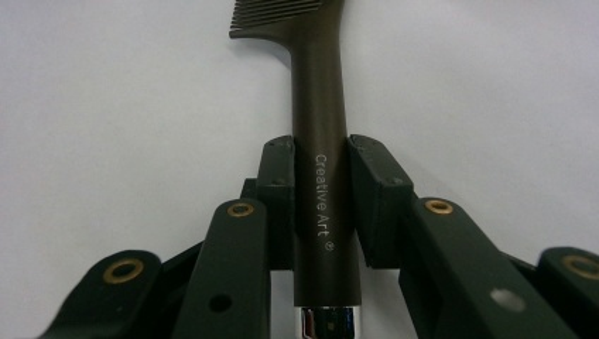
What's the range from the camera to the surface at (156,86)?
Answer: about 13.2 cm
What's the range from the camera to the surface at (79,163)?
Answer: about 12.2 cm
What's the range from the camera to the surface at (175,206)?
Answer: about 11.2 cm
